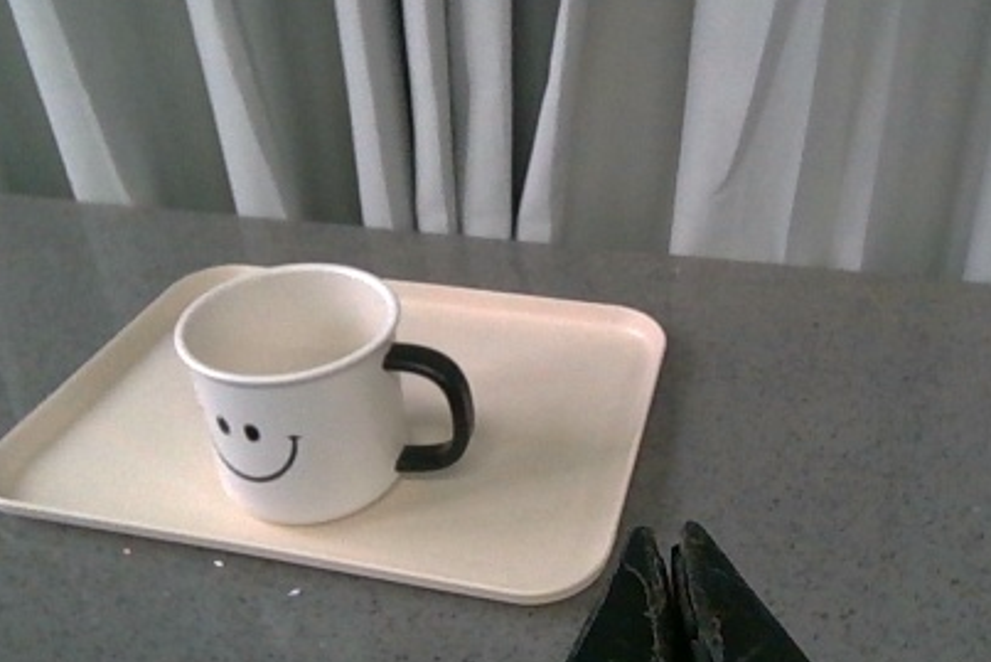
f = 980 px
**hey, in this photo is the mug on the left or right side of the plate seen at column 515, row 525?**
Left.

**width of the mug less than 2 inches?**
No.

